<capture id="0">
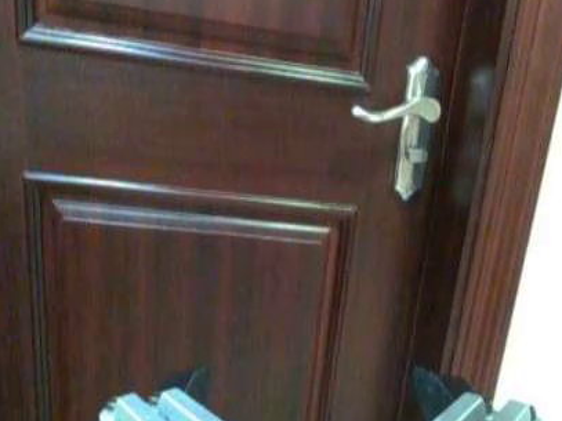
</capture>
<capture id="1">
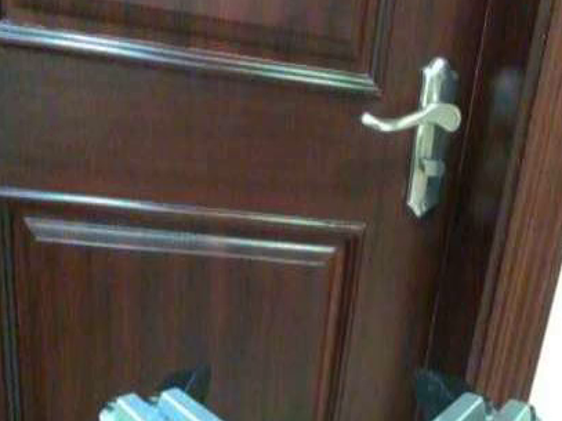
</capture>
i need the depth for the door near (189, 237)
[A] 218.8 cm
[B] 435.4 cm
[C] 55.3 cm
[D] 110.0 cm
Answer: C
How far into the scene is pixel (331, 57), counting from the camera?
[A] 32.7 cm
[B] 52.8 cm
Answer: B
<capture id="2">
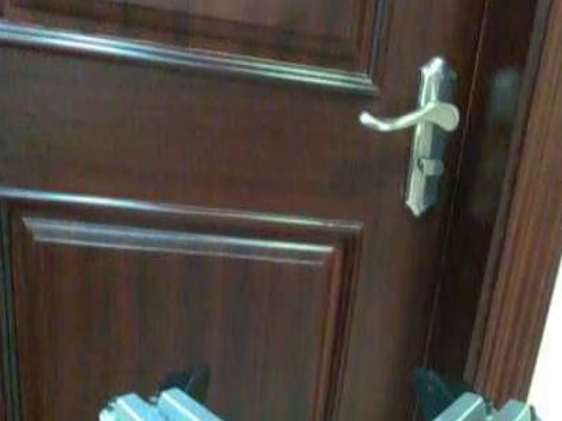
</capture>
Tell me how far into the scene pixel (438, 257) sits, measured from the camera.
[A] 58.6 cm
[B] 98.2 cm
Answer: A
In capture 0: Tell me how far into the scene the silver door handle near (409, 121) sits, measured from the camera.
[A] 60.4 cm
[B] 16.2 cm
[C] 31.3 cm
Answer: A
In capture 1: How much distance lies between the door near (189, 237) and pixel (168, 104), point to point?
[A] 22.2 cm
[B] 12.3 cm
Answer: B
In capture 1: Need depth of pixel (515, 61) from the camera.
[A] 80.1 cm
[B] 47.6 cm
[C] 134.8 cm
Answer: B
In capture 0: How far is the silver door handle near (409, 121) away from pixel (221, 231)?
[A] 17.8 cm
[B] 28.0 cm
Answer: B
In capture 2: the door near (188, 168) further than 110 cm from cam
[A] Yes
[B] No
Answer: B
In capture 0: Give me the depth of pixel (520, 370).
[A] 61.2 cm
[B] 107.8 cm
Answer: A
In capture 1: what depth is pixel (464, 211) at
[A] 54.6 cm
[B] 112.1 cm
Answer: A
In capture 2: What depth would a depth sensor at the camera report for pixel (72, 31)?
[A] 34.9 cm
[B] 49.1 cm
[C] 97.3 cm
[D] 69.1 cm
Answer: B
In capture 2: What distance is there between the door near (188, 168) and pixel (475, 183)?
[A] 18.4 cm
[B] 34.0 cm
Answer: B
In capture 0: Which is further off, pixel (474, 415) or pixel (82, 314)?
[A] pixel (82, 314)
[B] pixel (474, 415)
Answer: A
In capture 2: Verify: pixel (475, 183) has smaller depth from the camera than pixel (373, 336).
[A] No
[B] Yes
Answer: B
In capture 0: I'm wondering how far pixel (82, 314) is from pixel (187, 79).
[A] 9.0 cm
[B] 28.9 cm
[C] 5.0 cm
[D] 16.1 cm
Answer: B
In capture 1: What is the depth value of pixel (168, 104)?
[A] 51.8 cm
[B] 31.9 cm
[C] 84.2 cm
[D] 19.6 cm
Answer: A
